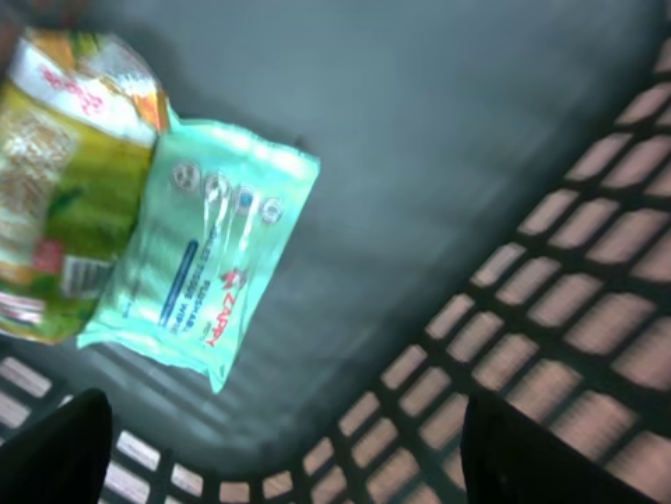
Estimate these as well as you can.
- Where along the depth axis is the teal wipes pack, counting from the camera? (Unit: cm)
= 22.2
- Looking at this frame, how far are the fingertips from the green snack bag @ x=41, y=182? (Unit: cm)
= 16.1
- So is the teal wipes pack left of the fingers, or right of them?
= left
